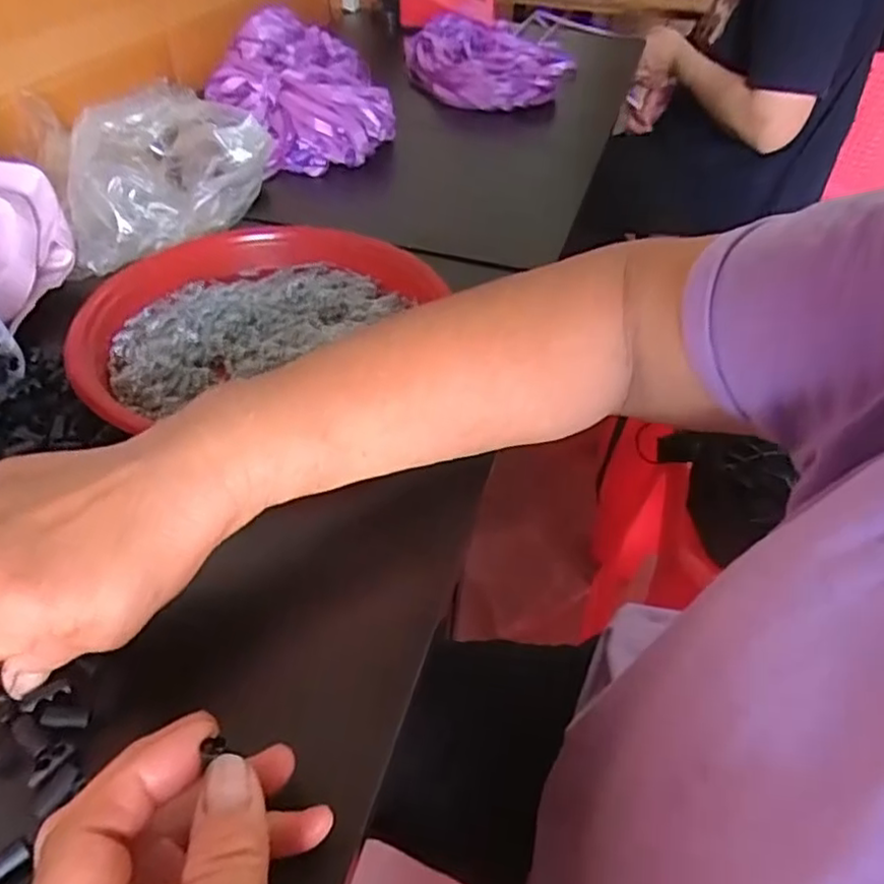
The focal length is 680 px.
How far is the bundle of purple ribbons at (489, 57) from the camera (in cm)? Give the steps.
Edges: (405, 39), (574, 69)
Actual size: about 22.9 cm
Apparent size = sqrt((574 - 405)^2 + (69 - 39)^2) = 172 px
Depth = focal length * actual size / apparent size = 680 * 22.9 / 172 = 90.5 cm
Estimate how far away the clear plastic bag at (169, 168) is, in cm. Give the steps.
Edges: (67, 176), (267, 176)
Actual size: about 15.2 cm
Apparent size = 267 - 67 = 200 px
Depth = focal length * actual size / apparent size = 680 * 15.2 / 200 = 51.7 cm
